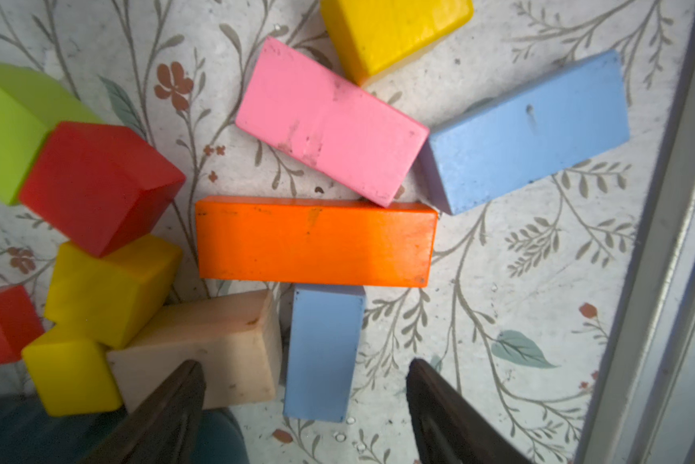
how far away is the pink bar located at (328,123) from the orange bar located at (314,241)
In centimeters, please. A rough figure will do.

4 cm.

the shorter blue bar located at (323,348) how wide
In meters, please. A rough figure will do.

0.03 m.

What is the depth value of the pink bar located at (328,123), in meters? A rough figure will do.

0.09 m.

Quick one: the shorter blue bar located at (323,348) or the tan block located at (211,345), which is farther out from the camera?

The shorter blue bar.

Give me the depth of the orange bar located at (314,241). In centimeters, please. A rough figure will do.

10 cm.

